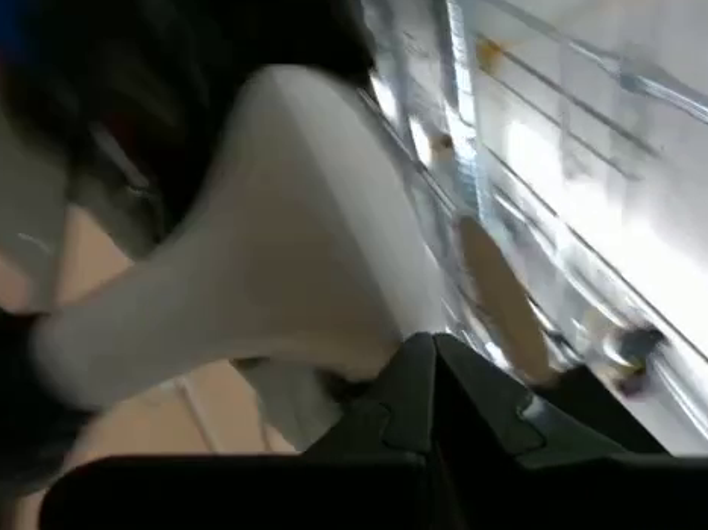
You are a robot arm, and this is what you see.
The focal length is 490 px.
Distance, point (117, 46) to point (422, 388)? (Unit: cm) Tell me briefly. Straight line: 14.8 centimetres.
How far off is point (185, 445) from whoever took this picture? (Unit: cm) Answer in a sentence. I'd estimate 82.8 centimetres.
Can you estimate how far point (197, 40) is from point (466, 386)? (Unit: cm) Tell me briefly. Somewhere around 14.6 centimetres.
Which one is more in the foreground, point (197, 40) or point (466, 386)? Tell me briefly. Closer: point (466, 386)
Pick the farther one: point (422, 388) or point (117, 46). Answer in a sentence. Point (117, 46) is further away.
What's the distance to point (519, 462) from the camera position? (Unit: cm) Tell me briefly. 5.5 centimetres.
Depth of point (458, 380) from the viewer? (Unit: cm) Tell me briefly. Estimated at 7.8 centimetres.
